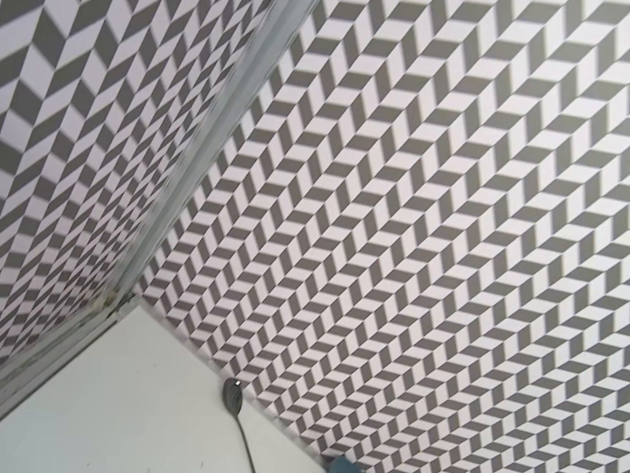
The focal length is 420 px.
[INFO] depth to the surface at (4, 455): 37.7 cm
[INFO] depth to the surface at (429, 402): 61.6 cm
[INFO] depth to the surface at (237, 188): 56.1 cm
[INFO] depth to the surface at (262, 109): 52.7 cm
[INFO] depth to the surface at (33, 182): 28.6 cm
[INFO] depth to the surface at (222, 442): 55.3 cm
